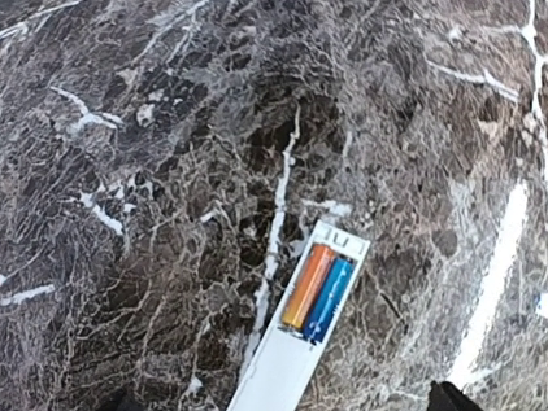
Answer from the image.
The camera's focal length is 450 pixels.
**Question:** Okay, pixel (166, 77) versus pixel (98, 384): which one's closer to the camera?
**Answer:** pixel (98, 384)

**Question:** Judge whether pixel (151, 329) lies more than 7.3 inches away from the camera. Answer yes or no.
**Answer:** Yes

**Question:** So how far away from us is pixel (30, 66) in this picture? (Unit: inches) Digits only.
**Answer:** 11.6

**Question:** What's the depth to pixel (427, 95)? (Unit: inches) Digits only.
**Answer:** 10.7

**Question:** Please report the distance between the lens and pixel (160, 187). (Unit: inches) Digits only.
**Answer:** 10.2

